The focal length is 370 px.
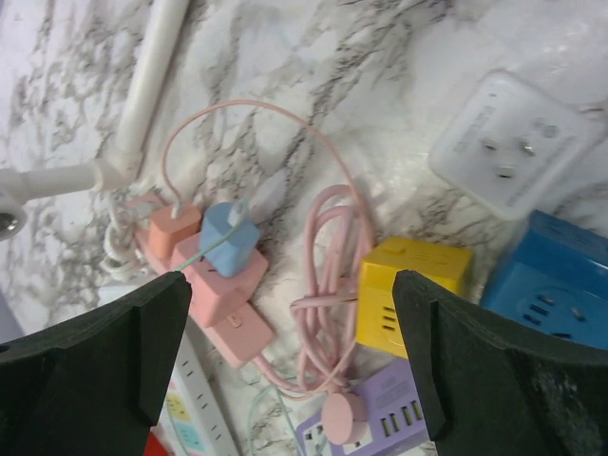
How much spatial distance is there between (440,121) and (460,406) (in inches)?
7.74

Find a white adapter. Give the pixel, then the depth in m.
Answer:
[513,142], 0.172 m

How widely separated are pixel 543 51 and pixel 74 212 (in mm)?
546

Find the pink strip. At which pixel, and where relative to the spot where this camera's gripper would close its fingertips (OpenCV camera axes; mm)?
(223, 295), offset (-59, 32, 146)

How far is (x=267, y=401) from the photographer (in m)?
0.40

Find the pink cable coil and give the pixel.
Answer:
(332,295)

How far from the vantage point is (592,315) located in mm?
170

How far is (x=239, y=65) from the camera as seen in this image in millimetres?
311

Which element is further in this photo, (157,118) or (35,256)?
(35,256)

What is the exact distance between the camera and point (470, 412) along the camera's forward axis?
0.272 feet

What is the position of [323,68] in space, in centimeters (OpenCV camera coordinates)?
(1.2, -11.9, 27.4)

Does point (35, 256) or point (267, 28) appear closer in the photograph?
point (267, 28)

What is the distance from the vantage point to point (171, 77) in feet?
1.16

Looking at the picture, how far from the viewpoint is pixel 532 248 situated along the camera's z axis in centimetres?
18.0

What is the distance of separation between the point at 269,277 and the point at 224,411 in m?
0.20

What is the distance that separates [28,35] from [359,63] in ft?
1.49

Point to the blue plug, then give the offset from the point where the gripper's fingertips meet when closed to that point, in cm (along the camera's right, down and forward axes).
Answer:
(232, 240), offset (-4.9, -1.2, 12.9)

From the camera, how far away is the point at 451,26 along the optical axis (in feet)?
0.74

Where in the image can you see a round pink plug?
(347,414)

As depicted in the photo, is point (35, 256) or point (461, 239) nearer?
point (461, 239)

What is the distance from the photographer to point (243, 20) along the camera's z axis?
299 mm

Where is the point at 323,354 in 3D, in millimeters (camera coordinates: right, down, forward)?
(13, 99, 295)
